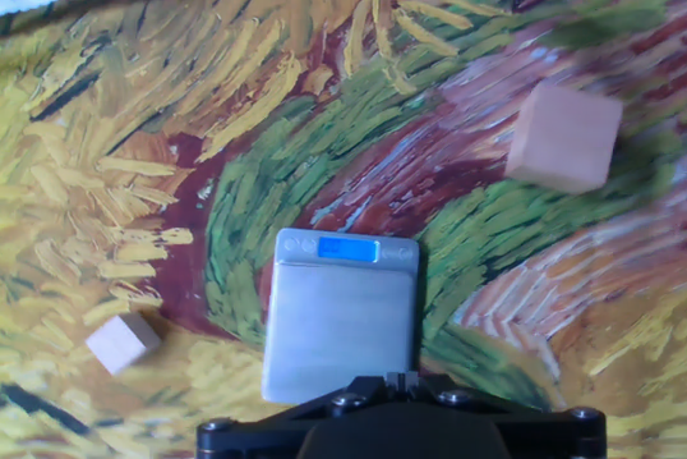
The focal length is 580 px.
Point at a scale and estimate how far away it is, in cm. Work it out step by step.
Location: (341, 318)
Opposite edges: (269, 314), (414, 326)
Apparent size = √((414 − 269)² + (326 − 314)²) = 145 px
True size ≈ 10.6 cm
Distance = focal length × true size / apparent size = 580 × 10.6 / 145 = 42.4 cm
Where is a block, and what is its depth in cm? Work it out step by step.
Location: (123, 342)
Opposite edges: (107, 321), (137, 359)
Apparent size = √((137 − 107)² + (359 − 321)²) = 48 px
True size ≈ 3.4 cm
Distance = focal length × true size / apparent size = 580 × 3.4 / 48 = 41.1 cm
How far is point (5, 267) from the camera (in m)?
0.43
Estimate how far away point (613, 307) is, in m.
0.44
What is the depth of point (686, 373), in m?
0.43
